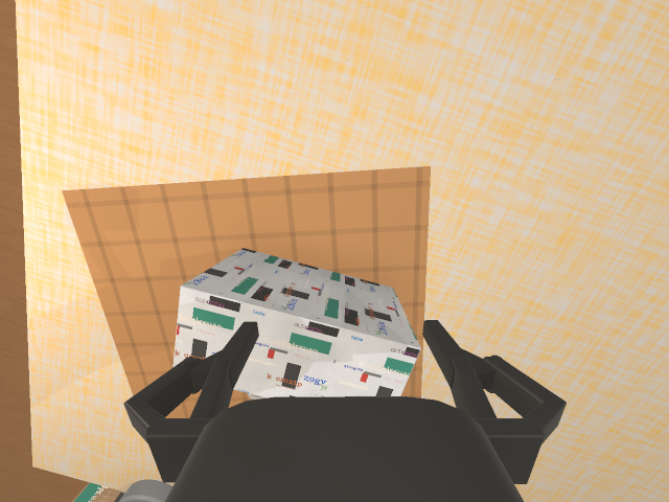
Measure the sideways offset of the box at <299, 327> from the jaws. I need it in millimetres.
Looks like 26 millimetres to the left.
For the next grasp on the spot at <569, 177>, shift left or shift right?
Right.
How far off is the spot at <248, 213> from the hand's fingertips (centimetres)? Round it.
The spot at <248, 213> is 15 centimetres away.
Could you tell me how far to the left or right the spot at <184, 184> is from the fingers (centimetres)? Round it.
That's 15 centimetres to the left.
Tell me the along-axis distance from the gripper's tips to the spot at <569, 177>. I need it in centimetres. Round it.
The spot at <569, 177> is 10 centimetres ahead.
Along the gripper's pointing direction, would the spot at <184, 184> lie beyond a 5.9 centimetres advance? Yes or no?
yes
